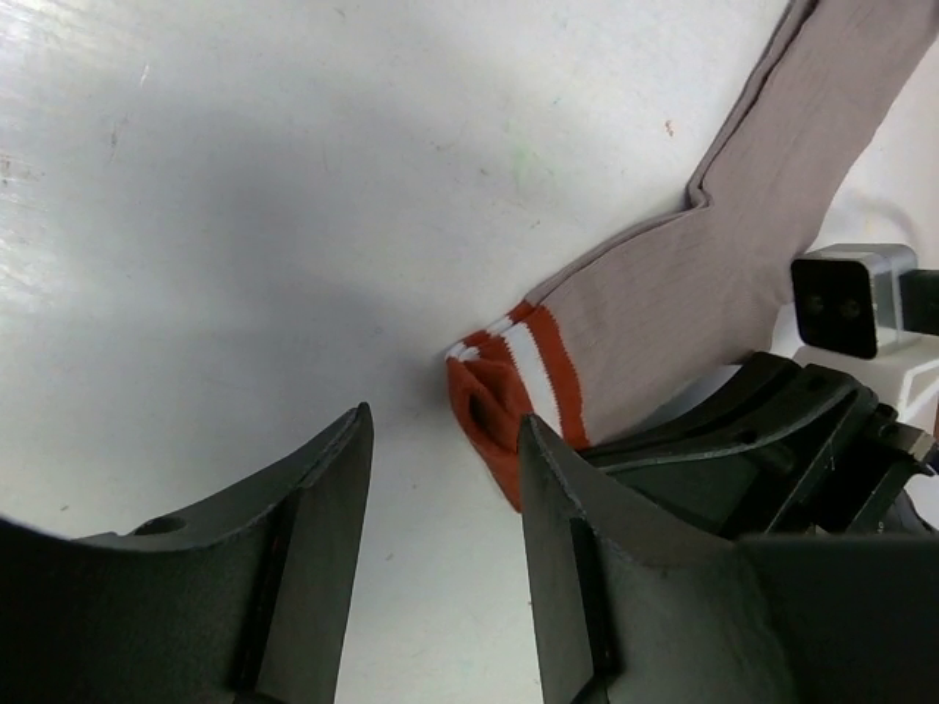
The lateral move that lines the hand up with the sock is nine centimetres to the right.
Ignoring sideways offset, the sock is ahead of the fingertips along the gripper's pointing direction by nine centimetres.
